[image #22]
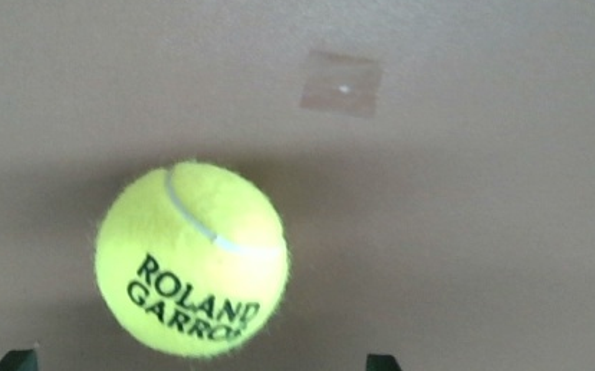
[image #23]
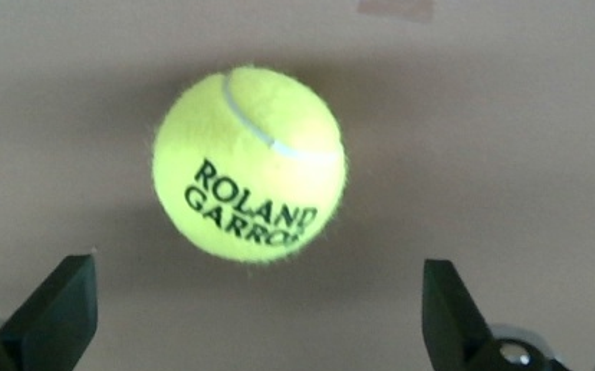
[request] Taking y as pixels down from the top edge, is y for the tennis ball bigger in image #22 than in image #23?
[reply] yes
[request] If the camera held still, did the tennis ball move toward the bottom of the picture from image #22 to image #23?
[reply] no
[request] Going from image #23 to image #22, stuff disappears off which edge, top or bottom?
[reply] bottom
